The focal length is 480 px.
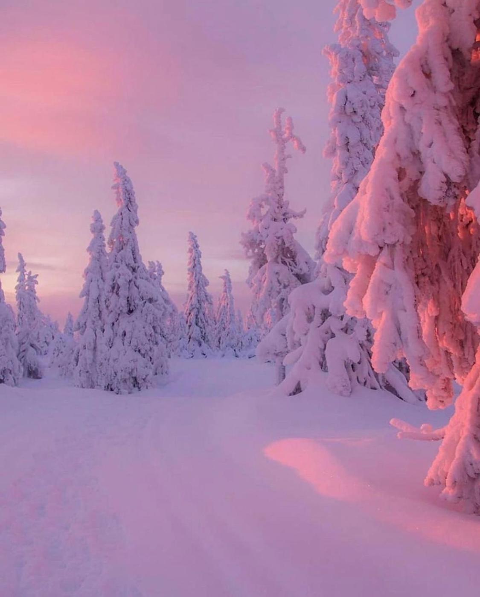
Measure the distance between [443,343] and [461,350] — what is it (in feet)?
0.75

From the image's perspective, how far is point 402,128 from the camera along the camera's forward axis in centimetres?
525

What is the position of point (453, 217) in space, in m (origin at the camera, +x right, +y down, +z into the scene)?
(2.55, -0.97, 5.76)

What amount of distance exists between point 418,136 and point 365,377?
1202 centimetres

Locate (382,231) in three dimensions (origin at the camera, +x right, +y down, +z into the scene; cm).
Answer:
(156, -73, 529)

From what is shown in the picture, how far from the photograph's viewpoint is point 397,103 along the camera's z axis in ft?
17.4

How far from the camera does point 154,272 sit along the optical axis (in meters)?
49.1

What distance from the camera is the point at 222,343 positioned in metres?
64.1

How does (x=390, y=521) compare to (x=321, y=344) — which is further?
(x=321, y=344)

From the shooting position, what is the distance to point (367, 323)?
15.5 meters

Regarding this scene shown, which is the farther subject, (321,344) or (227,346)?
(227,346)

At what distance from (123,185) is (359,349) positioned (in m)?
20.5

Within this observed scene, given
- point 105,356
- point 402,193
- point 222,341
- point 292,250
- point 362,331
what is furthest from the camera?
point 222,341

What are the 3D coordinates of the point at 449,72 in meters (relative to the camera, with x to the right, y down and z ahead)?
(2.21, -2.38, 5.11)

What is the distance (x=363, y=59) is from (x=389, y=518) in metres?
15.5

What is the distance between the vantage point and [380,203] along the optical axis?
529 centimetres

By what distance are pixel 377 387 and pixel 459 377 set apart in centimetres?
1064

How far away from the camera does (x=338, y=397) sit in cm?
1510

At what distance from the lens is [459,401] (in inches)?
197

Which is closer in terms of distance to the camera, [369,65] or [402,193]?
[402,193]

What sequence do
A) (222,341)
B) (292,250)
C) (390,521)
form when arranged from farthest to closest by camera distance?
(222,341)
(292,250)
(390,521)

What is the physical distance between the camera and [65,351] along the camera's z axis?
35.2m

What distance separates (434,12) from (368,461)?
17.9 ft
